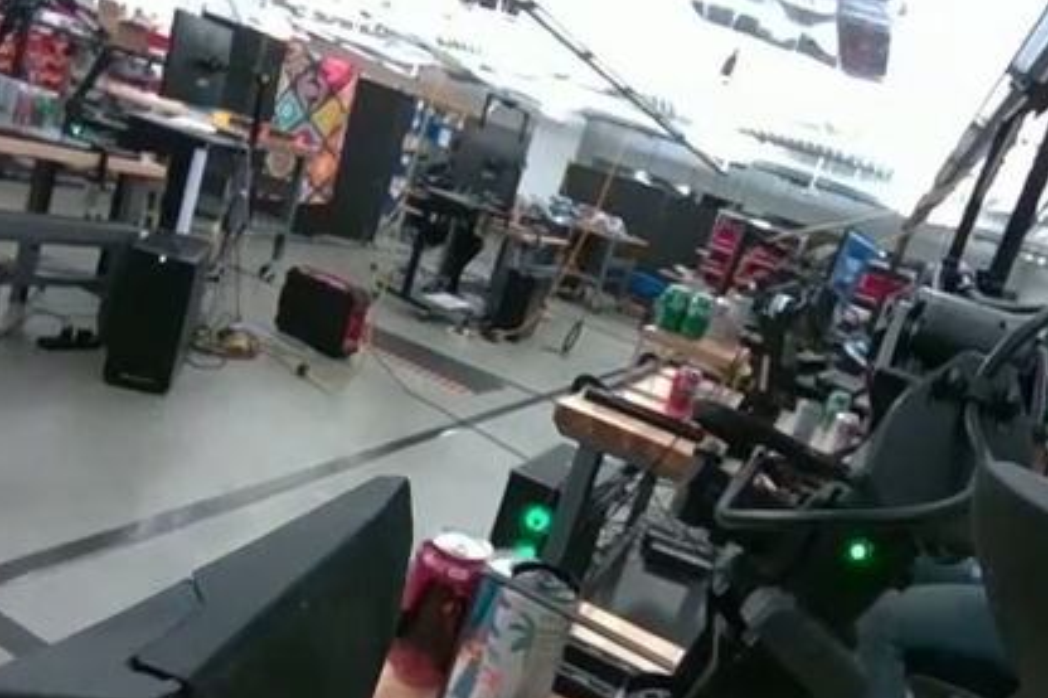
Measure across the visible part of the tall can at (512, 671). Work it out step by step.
Physical size: about 5.6 cm
Endpoints: (481, 661), (553, 684)
Apparent size = sqrt((553 - 481)^2 + (684 - 661)^2) = 76 px
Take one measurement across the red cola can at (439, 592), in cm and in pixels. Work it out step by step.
Physical size: about 13.6 cm
Endpoints: (409, 685), (460, 532)
Apparent size = sqrt((460 - 409)^2 + (685 - 532)^2) = 161 px
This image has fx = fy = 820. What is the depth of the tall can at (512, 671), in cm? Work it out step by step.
Distance = focal length * physical size / apparent size = 820 * 5.6 / 76 = 60.4 cm
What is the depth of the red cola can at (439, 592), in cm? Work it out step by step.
Distance = focal length * physical size / apparent size = 820 * 13.6 / 161 = 69.3 cm
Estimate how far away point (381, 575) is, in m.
0.095
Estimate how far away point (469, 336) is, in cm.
568.3
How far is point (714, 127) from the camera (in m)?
5.383
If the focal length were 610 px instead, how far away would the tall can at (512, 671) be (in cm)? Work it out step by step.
Distance = focal length * physical size / apparent size = 610 * 5.6 / 76 = 44.9 cm
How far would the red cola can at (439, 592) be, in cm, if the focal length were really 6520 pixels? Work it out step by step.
Distance = focal length * physical size / apparent size = 6520 * 13.6 / 161 = 550.8 cm
